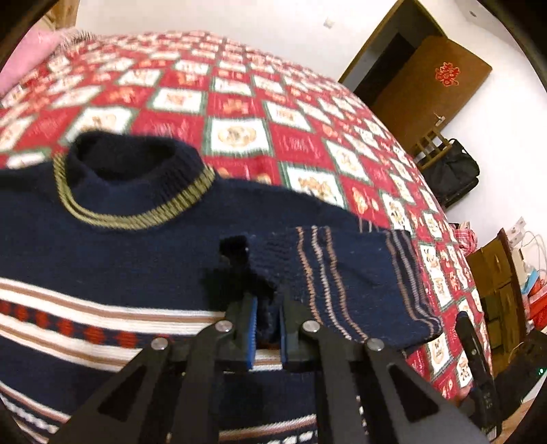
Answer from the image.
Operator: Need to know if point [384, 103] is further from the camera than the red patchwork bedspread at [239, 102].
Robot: yes
